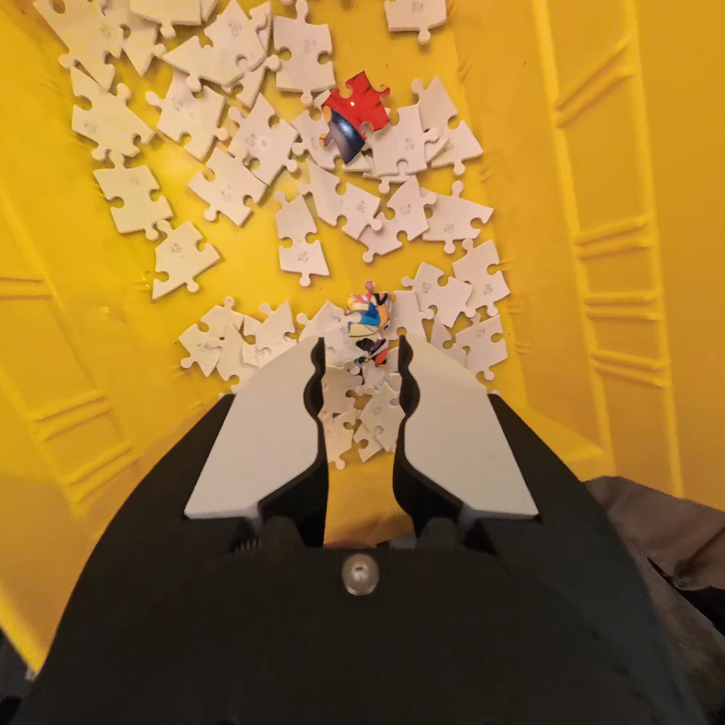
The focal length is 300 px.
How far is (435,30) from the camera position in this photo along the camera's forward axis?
14.1 cm

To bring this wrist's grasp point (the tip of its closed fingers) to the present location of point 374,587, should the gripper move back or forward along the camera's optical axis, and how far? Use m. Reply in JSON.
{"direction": "back", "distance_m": 0.095}

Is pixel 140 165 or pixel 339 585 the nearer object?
pixel 339 585

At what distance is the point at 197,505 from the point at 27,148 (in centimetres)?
16.0

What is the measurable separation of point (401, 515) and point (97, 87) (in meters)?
0.250

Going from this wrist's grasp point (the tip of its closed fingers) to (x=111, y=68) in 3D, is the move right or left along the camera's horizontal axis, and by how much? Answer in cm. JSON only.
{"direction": "left", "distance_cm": 11.3}

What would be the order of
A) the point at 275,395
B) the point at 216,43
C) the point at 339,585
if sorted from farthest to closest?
the point at 216,43, the point at 275,395, the point at 339,585

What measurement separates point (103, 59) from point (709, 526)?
1.542ft

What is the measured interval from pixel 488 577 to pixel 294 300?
14.4 centimetres

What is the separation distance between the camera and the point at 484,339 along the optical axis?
0.169 metres

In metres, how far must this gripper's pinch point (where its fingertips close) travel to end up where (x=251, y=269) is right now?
0.072

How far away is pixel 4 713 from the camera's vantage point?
0.536ft

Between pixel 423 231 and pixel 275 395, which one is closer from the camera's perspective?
pixel 275 395

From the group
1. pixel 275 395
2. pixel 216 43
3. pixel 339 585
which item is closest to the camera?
pixel 339 585

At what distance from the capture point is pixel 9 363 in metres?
0.095

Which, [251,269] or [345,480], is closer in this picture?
[251,269]

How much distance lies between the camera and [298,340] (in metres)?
0.167

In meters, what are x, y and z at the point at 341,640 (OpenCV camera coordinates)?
(-0.003, 0.039, 0.042)

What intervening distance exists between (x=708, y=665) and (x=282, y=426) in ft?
6.592

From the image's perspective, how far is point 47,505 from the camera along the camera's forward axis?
0.094 metres

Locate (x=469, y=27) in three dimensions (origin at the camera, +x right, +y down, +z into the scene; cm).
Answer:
(4.6, -14.4, 13.1)

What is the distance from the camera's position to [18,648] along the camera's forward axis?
0.083 metres

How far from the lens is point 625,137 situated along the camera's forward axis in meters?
0.090

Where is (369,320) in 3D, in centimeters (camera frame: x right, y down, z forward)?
(0.4, -2.1, 15.4)

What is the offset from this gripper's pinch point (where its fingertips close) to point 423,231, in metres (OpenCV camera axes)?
(0.031, -0.057, 0.013)

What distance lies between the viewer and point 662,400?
10.4 centimetres

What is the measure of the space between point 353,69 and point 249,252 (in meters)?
0.098
